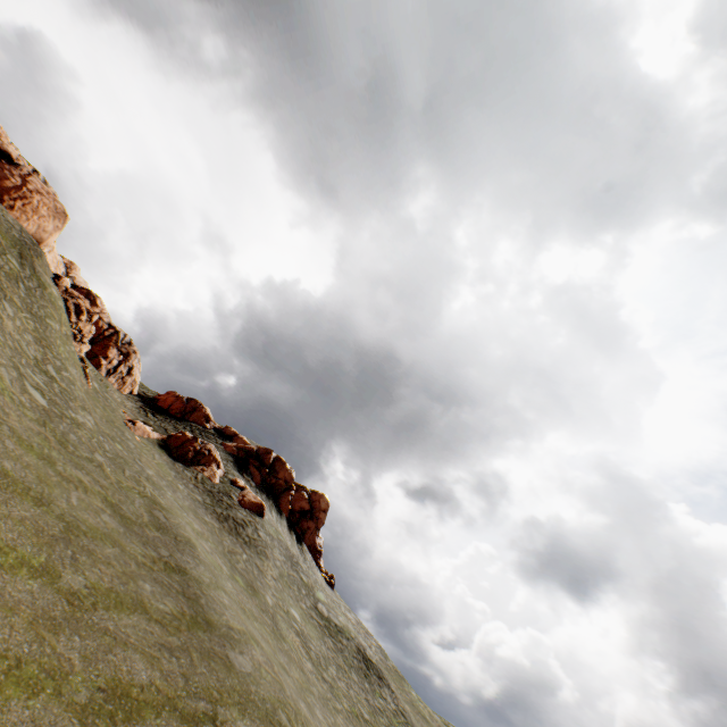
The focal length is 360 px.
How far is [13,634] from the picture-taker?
23.1 feet

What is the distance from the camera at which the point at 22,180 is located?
3541 cm

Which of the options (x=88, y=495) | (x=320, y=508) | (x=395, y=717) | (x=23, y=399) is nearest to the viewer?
(x=88, y=495)

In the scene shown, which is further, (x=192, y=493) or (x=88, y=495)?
(x=192, y=493)

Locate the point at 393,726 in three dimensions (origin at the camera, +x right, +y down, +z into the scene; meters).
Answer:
(1.95, 23.53, 23.56)

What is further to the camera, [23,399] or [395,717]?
[395,717]

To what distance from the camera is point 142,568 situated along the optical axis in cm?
1309

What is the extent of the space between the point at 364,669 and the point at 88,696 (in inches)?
1029

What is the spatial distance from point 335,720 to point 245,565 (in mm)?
10245

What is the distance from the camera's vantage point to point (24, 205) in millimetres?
34219

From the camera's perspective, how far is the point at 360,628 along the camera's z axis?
4238 cm

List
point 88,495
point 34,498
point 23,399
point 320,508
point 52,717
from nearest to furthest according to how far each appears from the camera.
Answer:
point 52,717 → point 34,498 → point 88,495 → point 23,399 → point 320,508

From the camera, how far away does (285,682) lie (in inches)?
549

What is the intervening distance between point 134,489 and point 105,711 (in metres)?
13.7

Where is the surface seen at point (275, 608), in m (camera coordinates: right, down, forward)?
(-5.53, 15.38, 22.84)

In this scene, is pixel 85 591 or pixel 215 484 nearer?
pixel 85 591

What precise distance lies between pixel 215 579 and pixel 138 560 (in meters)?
4.85

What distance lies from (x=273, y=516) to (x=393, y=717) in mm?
21101

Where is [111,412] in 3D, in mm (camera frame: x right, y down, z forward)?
(-20041, 3936, 28953)

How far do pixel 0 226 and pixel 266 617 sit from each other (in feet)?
107

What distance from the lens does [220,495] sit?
31750 mm

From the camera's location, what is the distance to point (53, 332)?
81.7ft

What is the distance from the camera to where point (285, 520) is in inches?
1718
